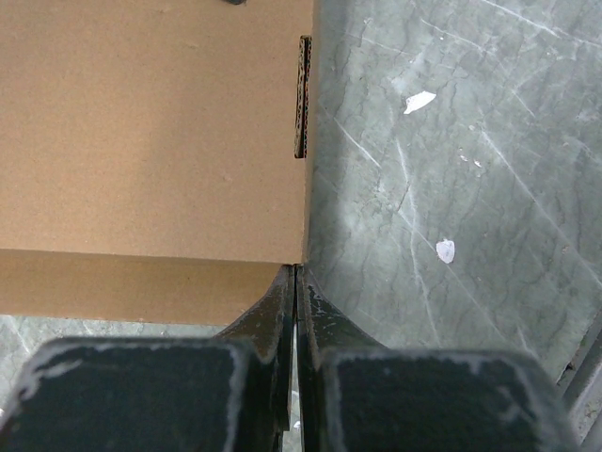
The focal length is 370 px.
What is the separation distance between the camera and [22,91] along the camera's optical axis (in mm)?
146

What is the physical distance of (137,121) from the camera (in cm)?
14.5

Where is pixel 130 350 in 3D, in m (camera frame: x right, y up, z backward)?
(-0.017, -0.012, -0.037)

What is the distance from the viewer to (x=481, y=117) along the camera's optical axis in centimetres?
17.2

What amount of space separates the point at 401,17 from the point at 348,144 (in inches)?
2.68

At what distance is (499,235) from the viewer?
6.63 inches

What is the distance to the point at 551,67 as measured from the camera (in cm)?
17.3

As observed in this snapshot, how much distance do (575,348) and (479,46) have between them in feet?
0.482

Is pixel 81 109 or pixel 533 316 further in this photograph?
pixel 533 316

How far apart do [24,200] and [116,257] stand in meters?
0.041

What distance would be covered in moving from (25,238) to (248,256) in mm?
88

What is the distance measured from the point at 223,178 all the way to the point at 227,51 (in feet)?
0.167

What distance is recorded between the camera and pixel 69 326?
6.74 inches

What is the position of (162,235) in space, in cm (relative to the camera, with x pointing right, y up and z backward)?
(-5.3, -0.3, -14.1)

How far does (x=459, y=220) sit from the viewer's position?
0.169m

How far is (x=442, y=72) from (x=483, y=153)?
0.043m

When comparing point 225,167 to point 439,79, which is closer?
point 225,167

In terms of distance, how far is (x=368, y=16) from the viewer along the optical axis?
177 millimetres

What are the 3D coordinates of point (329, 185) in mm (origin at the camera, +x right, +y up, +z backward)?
(14, 20, -172)

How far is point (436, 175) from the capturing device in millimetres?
171

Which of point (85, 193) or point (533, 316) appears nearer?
point (85, 193)
